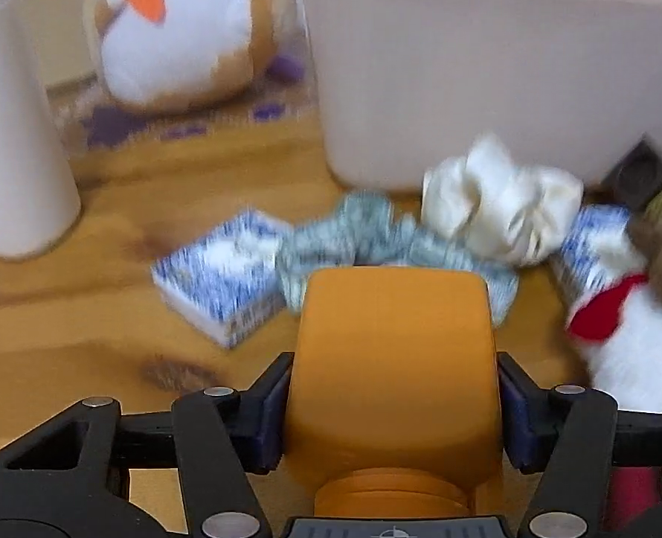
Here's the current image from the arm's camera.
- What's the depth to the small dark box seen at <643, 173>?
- 239 millimeters
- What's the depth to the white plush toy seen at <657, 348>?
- 152 millimeters
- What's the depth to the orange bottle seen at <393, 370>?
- 118 millimeters
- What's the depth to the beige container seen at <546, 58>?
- 221 millimeters
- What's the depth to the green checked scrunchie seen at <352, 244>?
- 215 millimeters
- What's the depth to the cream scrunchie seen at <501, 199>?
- 194 millimeters
